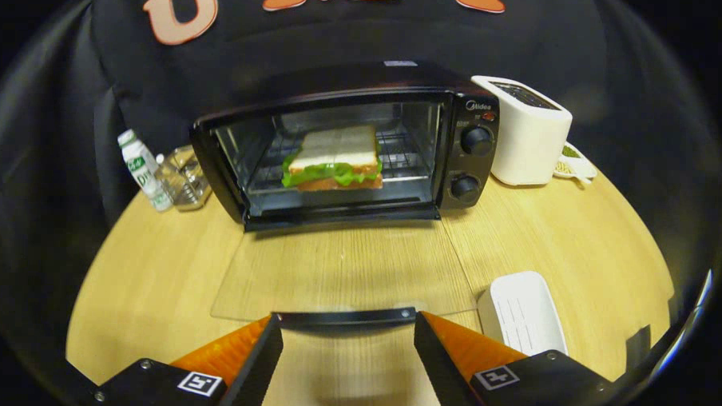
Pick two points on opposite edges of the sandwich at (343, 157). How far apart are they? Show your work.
Physical span ≈ 9.5 cm
Edges: (291, 160), (378, 156)
Apparent span = √((378 − 291)² + (160 − 156)²) = 87 px
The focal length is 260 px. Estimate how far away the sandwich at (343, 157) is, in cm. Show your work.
Distance = focal length × physical span / apparent span = 260 × 9.5 / 87 = 28.4 cm
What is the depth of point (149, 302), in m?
0.266
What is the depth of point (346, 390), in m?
0.180
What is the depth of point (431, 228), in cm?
31.4
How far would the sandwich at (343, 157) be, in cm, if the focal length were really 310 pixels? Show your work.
Distance = focal length × physical span / apparent span = 310 × 9.5 / 87 = 33.9 cm
